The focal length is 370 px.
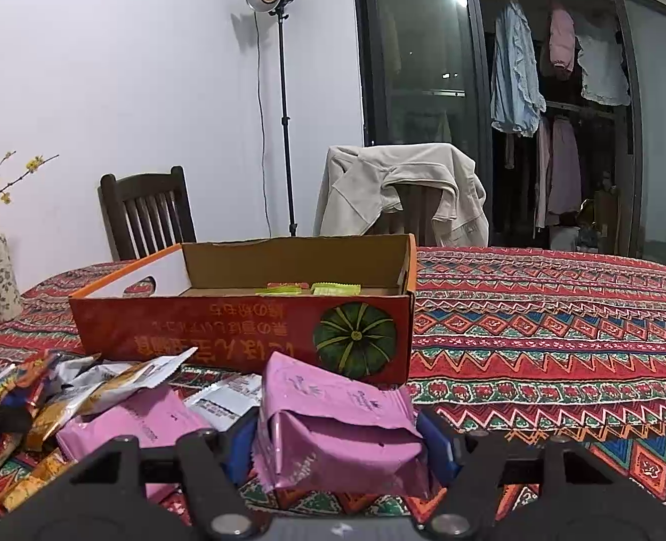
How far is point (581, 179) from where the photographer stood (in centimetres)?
294.3

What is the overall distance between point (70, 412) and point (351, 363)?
0.696 ft

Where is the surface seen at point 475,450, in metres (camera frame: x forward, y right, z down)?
(0.079, 0.035, 0.043)

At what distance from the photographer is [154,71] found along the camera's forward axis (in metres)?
1.063

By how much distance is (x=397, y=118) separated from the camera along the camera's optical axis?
1938 millimetres

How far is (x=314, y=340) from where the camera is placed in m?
0.260

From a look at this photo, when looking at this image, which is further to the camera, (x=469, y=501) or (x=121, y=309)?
(x=121, y=309)

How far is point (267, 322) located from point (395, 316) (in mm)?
91

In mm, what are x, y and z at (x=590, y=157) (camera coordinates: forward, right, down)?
(2880, 2450, -1205)

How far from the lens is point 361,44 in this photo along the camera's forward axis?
1.772 meters

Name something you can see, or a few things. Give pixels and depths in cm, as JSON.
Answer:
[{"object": "red cardboard box", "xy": [242, 331], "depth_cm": 27.0}, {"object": "pink snack packet", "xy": [337, 426], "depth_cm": 10.9}, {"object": "beige jacket", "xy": [359, 188], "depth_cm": 119.6}, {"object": "patterned cloth", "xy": [568, 325], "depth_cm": 33.1}]

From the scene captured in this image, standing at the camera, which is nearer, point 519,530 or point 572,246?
point 519,530

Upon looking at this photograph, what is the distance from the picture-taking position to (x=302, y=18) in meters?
1.666

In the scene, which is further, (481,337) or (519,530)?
(481,337)

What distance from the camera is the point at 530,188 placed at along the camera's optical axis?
2852mm

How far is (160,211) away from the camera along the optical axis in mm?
1127

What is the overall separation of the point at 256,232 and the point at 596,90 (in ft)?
8.801

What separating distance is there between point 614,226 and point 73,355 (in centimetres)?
412.2
